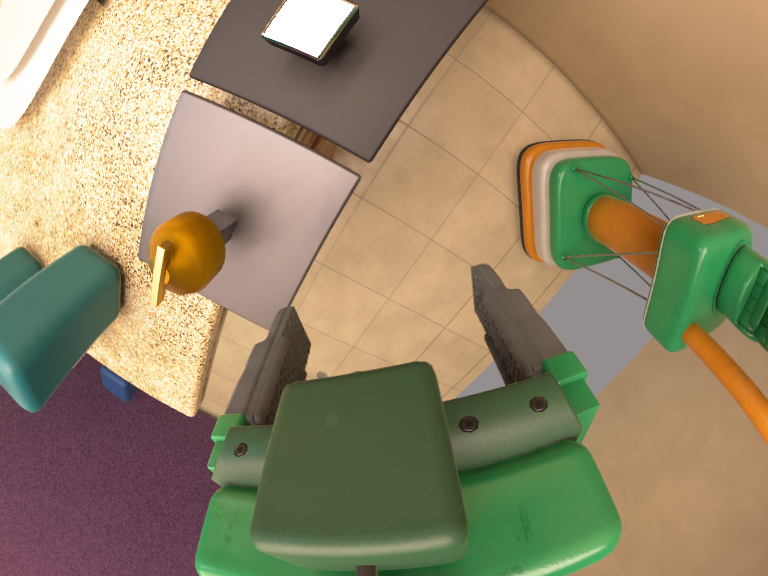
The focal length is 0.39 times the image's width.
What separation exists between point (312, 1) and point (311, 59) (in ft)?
0.116

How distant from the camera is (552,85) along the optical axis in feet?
2.847

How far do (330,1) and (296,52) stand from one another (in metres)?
0.035

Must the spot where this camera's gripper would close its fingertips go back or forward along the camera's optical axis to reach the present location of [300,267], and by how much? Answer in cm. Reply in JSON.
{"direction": "forward", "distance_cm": 6.7}

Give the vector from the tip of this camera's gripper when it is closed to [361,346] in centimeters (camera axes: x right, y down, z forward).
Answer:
(-11.4, 28.2, 130.6)

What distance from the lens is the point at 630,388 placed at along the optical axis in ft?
5.265

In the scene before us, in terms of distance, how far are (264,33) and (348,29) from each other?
46 millimetres

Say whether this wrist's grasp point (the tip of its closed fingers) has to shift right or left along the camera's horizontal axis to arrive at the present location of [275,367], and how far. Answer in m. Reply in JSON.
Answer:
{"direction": "left", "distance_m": 0.046}

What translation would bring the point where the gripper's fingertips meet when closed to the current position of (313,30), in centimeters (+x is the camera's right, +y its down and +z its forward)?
(-3.7, -14.3, -4.9)

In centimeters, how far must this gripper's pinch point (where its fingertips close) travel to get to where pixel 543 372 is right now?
9.3

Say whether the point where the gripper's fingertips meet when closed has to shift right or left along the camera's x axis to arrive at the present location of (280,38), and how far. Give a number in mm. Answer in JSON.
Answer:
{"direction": "left", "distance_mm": 55}

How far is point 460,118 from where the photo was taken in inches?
37.71

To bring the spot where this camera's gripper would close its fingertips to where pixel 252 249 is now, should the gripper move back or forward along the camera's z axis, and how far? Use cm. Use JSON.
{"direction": "forward", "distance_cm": 5.8}

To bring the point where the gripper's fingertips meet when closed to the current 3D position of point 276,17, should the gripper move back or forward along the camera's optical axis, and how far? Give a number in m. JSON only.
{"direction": "back", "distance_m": 0.055}

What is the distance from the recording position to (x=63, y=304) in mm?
167

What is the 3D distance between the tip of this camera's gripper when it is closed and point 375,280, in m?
1.127

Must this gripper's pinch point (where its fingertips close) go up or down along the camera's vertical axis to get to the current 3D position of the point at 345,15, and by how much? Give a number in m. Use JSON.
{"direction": "up", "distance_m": 0.151}

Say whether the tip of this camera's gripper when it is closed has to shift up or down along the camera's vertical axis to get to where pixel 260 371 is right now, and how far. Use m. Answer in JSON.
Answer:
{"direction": "down", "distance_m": 0.023}

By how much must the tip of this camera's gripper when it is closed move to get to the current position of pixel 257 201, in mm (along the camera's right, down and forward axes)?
(-94, -74, 40)

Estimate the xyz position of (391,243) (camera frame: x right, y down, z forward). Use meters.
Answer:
(0.031, -0.182, 1.202)
